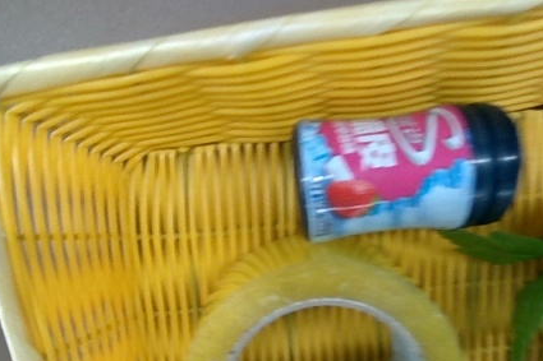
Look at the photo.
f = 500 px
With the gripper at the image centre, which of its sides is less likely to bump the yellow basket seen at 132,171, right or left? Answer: Right.
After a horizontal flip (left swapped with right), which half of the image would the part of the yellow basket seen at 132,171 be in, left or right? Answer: Right.
